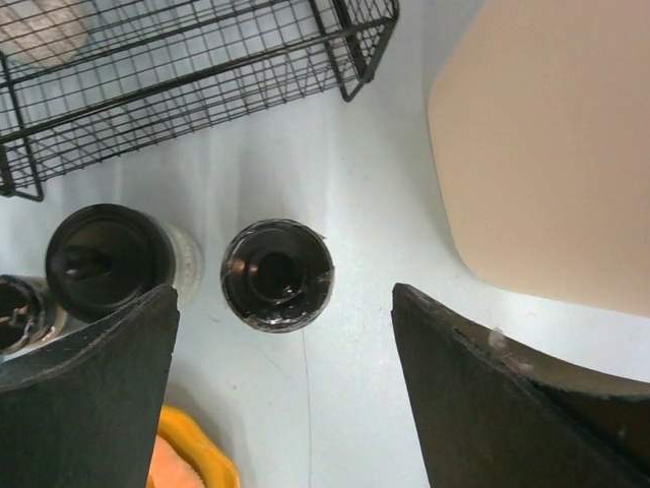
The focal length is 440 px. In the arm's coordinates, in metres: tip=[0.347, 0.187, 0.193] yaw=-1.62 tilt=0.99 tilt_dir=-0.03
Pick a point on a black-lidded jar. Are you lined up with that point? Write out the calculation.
Black-lidded jar: at (277, 263)
Where the gripper would land if lowered vertically: (289, 295)
Error right in the image ≈ -0.006 m
Error up in the image ≈ 0.016 m
Image right, in the arm's axes = (cos(yaw), sin(yaw)) = (cos(-1.62), sin(-1.62)) = (-0.049, -0.999)
Image up, in the arm's axes = (-sin(yaw), cos(yaw)) = (0.999, -0.049)
Move = error right × image right + error up × image up = -0.006 × (-0.049, -0.999) + 0.016 × (0.999, -0.049) = (0.016, 0.005) m
Goal = tip + move = (0.347, 0.187) + (0.016, 0.005) = (0.363, 0.192) m
Length of the move = √(0.016² + 0.005²) = 0.017 m
Lined up (within 0.02 m)? 0.017 < 0.02, so yes
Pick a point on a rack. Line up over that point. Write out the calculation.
Rack: at (53, 122)
Where the gripper would land if lowered vertically: (289, 295)
Error right in the image ≈ -0.116 m
Error up in the image ≈ 0.085 m
Image right, in the arm's axes = (cos(yaw), sin(yaw)) = (cos(-1.62), sin(-1.62)) = (-0.049, -0.999)
Image up, in the arm's axes = (-sin(yaw), cos(yaw)) = (0.999, -0.049)
Move = error right × image right + error up × image up = -0.116 × (-0.049, -0.999) + 0.085 × (0.999, -0.049) = (0.091, 0.112) m
Goal = tip + move = (0.347, 0.187) + (0.091, 0.112) = (0.438, 0.299) m
Length of the move = √(0.091² + 0.112²) = 0.144 m
Lined up to begin with (within 0.02 m)? 0.144 ≥ 0.02, so no
